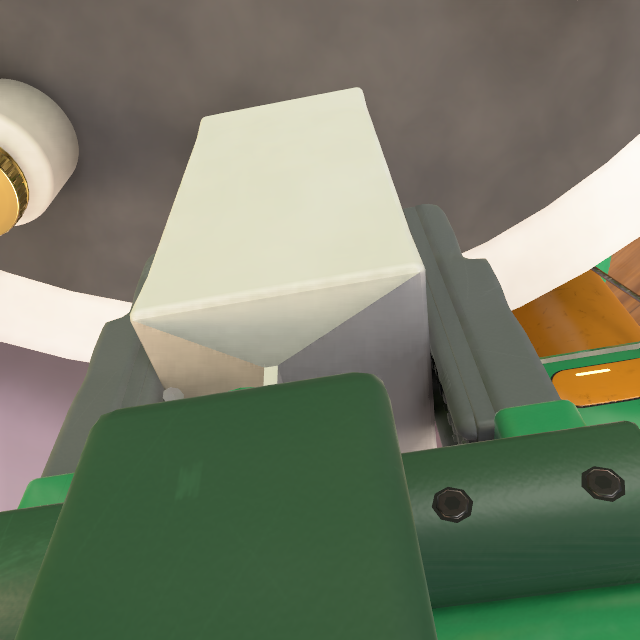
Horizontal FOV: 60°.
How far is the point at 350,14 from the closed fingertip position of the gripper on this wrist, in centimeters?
24.9

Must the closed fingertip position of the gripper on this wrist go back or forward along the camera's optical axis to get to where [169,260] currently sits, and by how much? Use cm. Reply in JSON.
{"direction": "back", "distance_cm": 4.4}

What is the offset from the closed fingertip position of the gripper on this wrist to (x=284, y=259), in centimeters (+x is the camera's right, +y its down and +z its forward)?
(-0.1, 0.3, -5.2)

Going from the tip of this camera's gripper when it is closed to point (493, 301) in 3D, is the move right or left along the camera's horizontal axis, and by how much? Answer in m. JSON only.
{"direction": "right", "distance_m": 0.040}

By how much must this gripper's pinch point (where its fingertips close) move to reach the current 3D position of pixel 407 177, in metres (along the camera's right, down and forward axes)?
(0.069, -0.089, 0.246)

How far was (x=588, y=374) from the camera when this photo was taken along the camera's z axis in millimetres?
513

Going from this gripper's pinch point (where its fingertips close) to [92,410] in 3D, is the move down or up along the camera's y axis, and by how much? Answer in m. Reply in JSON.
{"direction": "down", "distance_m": 0.031}

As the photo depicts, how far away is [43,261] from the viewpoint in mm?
433

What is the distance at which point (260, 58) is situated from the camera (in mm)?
350

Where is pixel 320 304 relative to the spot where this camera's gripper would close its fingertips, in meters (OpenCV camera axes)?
(0.006, 0.011, -0.060)

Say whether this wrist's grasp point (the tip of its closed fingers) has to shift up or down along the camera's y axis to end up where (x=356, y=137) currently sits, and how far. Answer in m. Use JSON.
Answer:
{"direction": "up", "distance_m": 0.034}

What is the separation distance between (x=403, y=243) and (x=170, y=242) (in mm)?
51

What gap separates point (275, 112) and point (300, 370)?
0.373 ft

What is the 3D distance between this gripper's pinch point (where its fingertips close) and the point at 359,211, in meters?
0.045

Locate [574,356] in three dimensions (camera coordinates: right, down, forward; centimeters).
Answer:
(24.5, 3.5, 53.6)

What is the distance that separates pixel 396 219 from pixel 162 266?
0.158 ft

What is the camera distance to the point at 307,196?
0.124 meters

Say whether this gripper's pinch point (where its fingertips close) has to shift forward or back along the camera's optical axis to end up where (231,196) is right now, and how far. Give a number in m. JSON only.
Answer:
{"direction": "back", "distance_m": 0.027}

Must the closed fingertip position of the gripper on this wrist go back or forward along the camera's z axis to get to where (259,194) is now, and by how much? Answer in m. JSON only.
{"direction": "back", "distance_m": 0.029}

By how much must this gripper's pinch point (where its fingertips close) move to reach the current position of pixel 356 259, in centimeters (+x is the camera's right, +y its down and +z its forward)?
(1.2, 0.3, -5.7)
